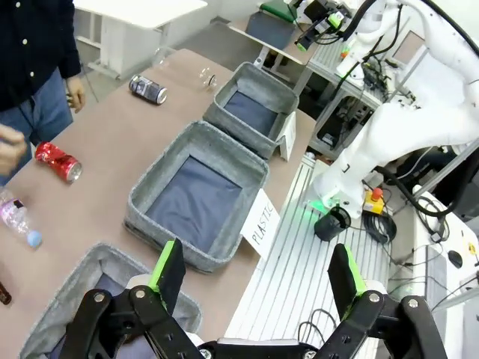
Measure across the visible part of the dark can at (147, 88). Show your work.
Real span ≈ 6.0 cm
Edges: (143, 99), (152, 80)
Span in pixels = √((152 - 143)² + (99 - 80)²) = 21 px
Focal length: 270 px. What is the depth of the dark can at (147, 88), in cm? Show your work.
Distance = focal length × real span / span in pixels = 270 × 6.0 / 21 = 77.1 cm
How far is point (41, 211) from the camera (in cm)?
48.3
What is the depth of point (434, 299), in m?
0.706
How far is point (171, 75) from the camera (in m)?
0.861
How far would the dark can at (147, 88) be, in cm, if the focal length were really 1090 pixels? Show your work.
Distance = focal length × real span / span in pixels = 1090 × 6.0 / 21 = 311.4 cm
